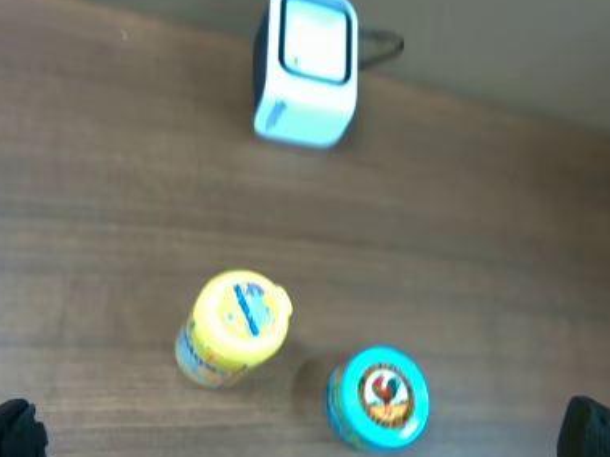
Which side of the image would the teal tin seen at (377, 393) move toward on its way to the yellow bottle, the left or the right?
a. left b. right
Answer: a
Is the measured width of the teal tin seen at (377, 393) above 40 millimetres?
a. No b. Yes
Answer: b
